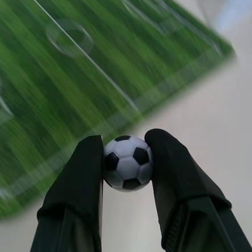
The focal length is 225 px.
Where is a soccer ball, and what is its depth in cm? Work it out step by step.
Position in the image: (128, 162)
Edges: (128, 135), (128, 191)
Size in pixels = 191 - 135 = 56 px
True size ≈ 2.1 cm
Distance = focal length × true size / size in pixels = 225 × 2.1 / 56 = 8.4 cm
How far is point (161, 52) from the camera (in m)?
0.192
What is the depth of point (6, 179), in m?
0.136
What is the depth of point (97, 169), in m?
0.071
